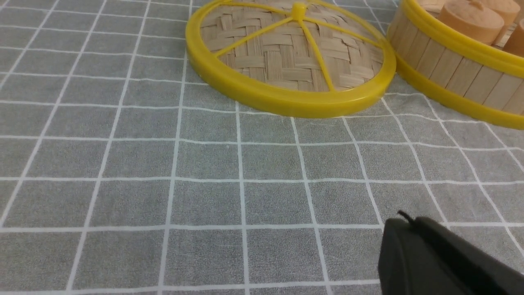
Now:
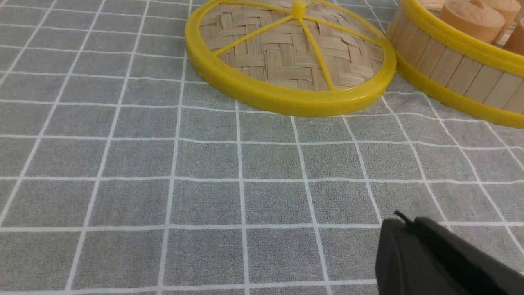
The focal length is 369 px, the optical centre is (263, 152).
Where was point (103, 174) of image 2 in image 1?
[104, 175]
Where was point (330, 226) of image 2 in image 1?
[330, 227]
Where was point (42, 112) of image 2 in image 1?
[43, 113]
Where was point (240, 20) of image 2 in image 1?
[240, 21]
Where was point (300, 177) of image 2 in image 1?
[300, 177]
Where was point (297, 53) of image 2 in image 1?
[297, 54]
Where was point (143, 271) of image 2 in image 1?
[143, 271]
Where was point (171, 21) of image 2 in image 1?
[171, 23]
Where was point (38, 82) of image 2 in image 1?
[39, 84]
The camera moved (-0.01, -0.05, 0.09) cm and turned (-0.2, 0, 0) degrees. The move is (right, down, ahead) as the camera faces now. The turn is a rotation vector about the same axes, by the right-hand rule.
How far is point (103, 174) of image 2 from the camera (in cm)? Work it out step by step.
Match in image 1: (104, 175)
Lens distortion: small
With the camera's turn undone = (104, 175) rotated by (0.2, 0, 0) degrees = (104, 174)
Disparity in x = 104 - 103 = 1 px, too small to triangulate
Depth by eye ≈ 24.3 cm
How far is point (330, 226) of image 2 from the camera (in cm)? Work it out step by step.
Match in image 1: (330, 227)
Lens distortion: small
With the camera's turn undone = (330, 227) rotated by (0.2, 0, 0) degrees = (330, 226)
Disparity in x = 330 - 330 = 0 px, too small to triangulate
Depth by eye ≈ 24.0 cm
